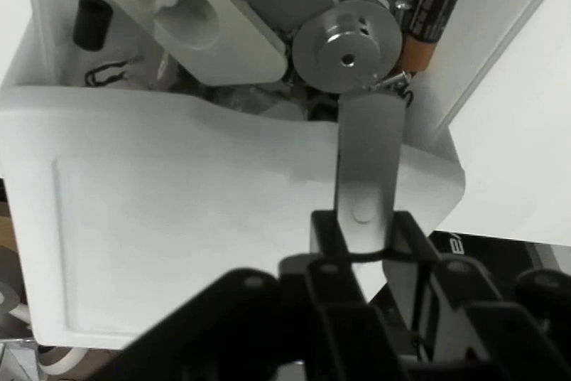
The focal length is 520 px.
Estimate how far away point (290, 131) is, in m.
0.187
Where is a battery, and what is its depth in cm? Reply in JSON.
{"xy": [438, 1], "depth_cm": 18.6}
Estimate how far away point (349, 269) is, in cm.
12.8
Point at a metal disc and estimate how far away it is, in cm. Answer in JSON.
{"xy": [339, 43], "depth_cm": 19.8}
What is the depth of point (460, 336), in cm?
10.5
